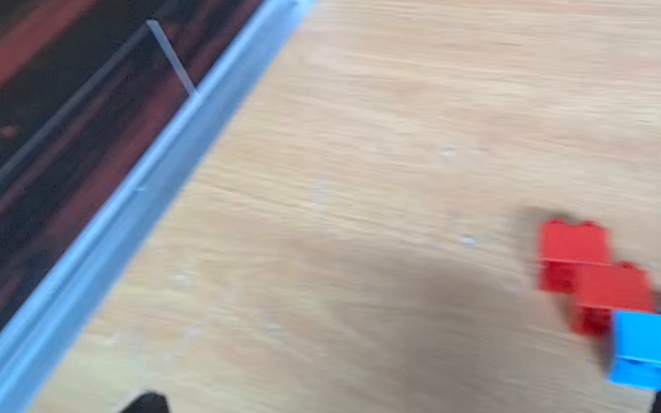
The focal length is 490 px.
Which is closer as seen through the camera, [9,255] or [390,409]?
[390,409]

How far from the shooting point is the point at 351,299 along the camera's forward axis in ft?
0.903

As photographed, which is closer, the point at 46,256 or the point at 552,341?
the point at 552,341

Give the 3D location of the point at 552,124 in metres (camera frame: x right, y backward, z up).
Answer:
(0.144, -0.296, 0.050)

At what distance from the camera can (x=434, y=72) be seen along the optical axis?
1.148 feet

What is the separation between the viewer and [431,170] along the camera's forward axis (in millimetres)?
304

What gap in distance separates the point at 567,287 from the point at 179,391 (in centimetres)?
20.3

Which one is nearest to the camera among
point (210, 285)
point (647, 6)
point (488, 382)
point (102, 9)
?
point (488, 382)

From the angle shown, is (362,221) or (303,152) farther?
(303,152)

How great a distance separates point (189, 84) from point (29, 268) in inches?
7.13

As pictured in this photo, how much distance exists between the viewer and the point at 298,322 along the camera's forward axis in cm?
27.7

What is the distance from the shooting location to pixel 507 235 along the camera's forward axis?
26.6cm

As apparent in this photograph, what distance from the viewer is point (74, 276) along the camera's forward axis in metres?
0.366

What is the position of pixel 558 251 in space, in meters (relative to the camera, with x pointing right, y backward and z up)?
(0.108, -0.222, -0.019)

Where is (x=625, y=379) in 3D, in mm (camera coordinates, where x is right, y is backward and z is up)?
(131, -212, -71)

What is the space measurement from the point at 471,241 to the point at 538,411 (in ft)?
0.280

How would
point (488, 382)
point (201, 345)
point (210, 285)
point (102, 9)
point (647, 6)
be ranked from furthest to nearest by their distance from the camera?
point (102, 9) > point (647, 6) > point (210, 285) > point (201, 345) > point (488, 382)

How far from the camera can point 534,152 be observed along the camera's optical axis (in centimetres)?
29.0

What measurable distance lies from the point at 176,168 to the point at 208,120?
49mm

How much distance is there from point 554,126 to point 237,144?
22.2cm

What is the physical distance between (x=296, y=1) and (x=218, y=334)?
1.057ft

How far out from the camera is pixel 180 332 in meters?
0.296

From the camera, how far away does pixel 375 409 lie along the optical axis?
0.242 meters
